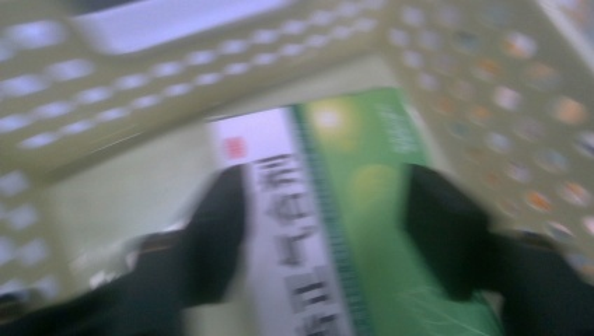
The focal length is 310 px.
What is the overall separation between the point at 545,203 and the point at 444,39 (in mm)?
86

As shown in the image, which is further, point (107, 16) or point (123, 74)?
point (123, 74)

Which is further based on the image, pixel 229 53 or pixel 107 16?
pixel 229 53

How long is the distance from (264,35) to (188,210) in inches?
3.64

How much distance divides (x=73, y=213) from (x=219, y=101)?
9.0 centimetres

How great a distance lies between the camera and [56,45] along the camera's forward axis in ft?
0.324

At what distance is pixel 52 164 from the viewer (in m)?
0.144

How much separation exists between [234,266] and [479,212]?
60mm

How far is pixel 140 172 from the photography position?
0.155m

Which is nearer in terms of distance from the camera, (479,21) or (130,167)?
(479,21)

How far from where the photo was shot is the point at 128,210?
0.150 metres

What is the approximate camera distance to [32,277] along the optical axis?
12.1cm

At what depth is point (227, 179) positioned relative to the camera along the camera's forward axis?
0.087 meters

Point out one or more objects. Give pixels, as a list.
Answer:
- smooth cardboard box (350,210)

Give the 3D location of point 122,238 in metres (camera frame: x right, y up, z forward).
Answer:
(-0.085, -0.034, 0.147)

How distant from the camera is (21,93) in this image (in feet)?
0.351

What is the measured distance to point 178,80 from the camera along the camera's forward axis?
0.455 ft

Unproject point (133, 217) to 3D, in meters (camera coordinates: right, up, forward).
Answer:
(-0.081, -0.025, 0.150)
